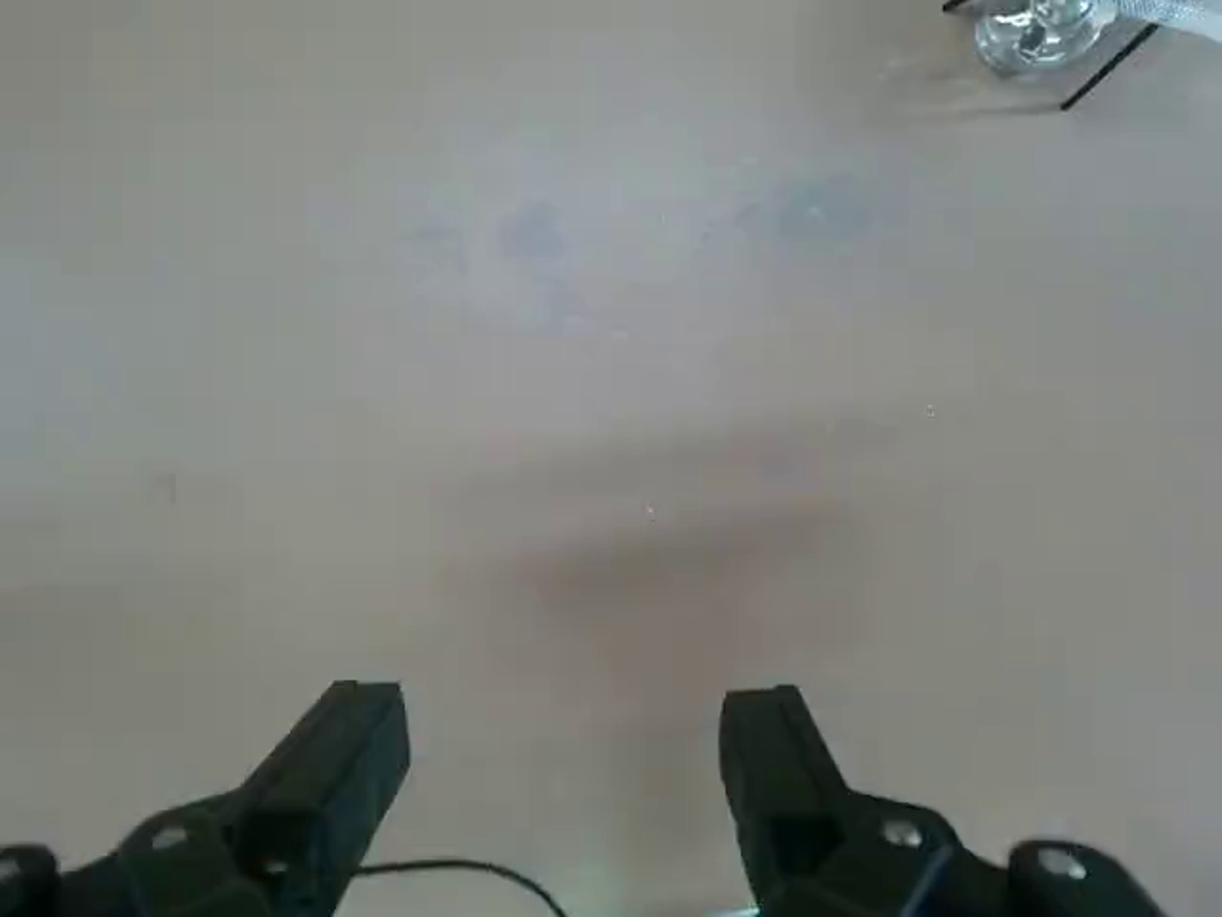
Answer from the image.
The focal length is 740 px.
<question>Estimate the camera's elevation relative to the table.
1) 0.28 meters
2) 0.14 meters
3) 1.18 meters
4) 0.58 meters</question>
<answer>4</answer>
